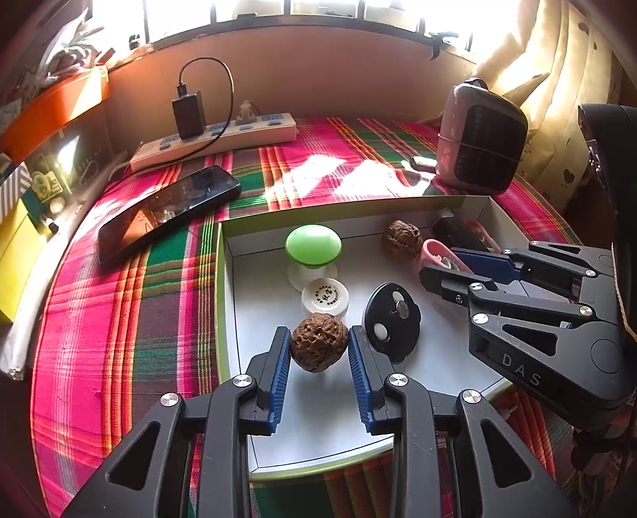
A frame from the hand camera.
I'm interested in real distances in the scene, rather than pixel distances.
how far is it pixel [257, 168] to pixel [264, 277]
15.7 centimeters
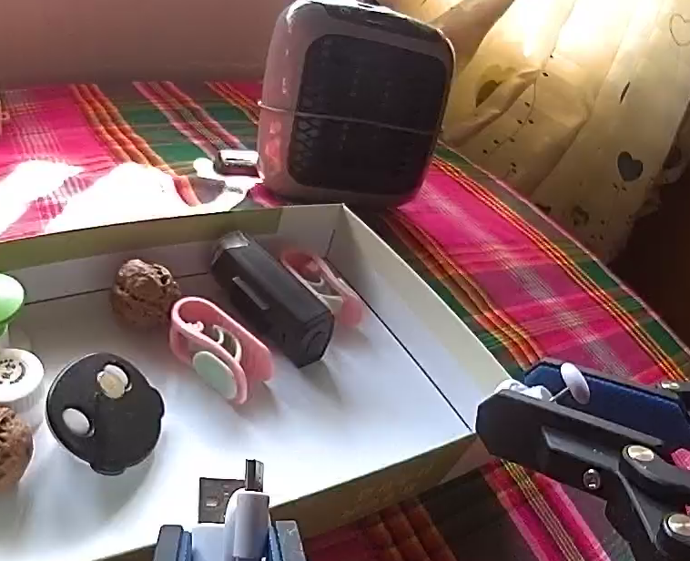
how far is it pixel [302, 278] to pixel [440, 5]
47.7 centimeters
